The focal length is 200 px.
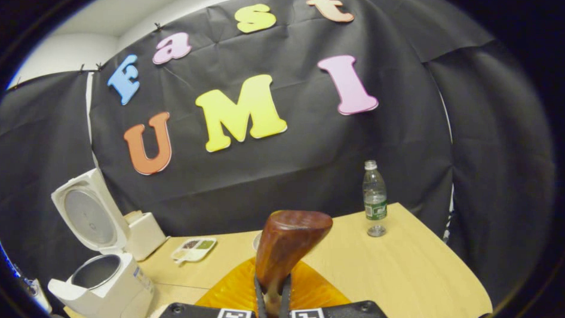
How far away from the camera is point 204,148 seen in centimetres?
77.9

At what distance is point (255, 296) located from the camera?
0.248ft

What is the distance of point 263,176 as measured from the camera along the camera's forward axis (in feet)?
2.495

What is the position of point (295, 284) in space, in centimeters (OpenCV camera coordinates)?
(0.9, 8.2, 8.8)

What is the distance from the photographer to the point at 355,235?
509 mm

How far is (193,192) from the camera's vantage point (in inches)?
30.87

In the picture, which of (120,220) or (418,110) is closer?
(120,220)

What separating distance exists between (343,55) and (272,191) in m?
0.736

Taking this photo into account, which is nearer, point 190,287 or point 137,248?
point 190,287

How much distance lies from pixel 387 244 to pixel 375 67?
2.521 feet

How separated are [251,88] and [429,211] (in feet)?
3.508

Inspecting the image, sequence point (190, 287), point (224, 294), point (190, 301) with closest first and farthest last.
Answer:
point (224, 294) → point (190, 301) → point (190, 287)

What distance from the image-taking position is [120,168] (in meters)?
0.778

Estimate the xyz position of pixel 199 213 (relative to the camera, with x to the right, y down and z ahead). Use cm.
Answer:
(-38.4, 27.9, 79.1)

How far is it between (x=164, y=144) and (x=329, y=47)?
90.3cm

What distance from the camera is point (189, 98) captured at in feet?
2.556

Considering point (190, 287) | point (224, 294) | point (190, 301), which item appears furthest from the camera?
point (190, 287)

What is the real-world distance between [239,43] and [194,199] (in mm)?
869

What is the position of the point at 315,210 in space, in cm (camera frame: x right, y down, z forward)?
(13.6, 23.8, 75.4)

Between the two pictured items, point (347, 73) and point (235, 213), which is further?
point (235, 213)

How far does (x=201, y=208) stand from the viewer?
789 mm

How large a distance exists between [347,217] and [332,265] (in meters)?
0.273

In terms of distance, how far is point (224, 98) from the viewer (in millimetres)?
772
